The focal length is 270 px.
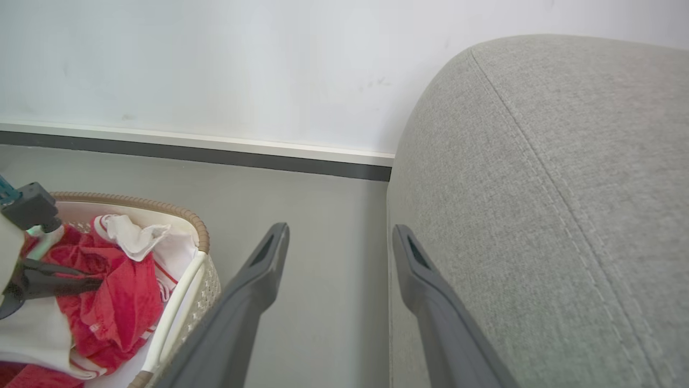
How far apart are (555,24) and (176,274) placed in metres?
0.61

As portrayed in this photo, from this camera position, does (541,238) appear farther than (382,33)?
No

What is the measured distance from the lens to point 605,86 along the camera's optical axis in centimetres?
15.1

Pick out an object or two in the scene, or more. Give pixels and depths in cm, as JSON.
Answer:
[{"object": "pale wall", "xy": [215, 64], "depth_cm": 43.2}]

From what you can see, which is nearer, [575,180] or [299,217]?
[575,180]

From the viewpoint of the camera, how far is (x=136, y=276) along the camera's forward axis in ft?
0.94

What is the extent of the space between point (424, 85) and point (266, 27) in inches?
10.26

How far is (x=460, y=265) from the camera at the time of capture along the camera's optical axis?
0.479 feet

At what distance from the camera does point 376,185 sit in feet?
1.89

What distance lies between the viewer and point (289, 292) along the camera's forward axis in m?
0.41

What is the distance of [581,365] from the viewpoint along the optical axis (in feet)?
0.28

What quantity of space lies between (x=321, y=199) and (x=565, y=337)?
471 mm

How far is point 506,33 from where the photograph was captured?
1.170ft

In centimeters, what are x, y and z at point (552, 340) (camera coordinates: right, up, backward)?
(7.9, -4.7, -9.4)

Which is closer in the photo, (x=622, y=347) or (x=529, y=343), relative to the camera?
(x=622, y=347)

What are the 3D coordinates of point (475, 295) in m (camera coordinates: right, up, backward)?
(0.067, -0.040, -0.130)

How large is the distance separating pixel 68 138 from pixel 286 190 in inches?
20.35

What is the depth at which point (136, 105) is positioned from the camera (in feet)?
1.64
